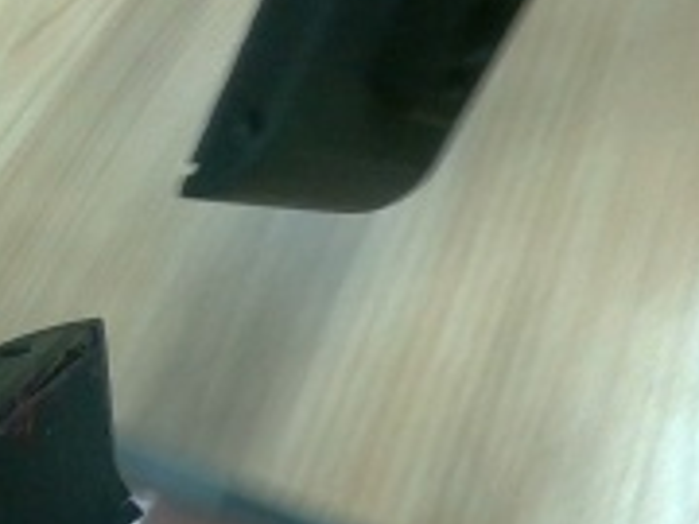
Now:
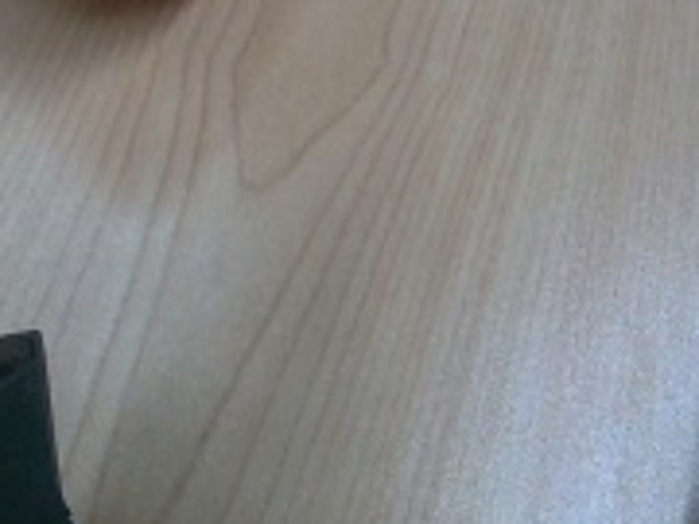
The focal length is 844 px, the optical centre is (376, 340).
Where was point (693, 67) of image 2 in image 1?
out of view
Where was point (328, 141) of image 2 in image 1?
out of view
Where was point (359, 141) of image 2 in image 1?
out of view
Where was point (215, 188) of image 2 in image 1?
out of view
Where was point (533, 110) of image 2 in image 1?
out of view
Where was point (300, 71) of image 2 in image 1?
out of view
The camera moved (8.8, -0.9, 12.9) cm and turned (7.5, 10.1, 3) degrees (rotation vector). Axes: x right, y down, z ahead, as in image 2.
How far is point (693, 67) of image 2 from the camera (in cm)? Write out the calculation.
In image 1: out of view, so can't triangulate
Estimated depth ≈ 14.1 cm
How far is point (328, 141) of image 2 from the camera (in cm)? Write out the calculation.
In image 1: out of view, so can't triangulate
Estimated depth ≈ 12.8 cm
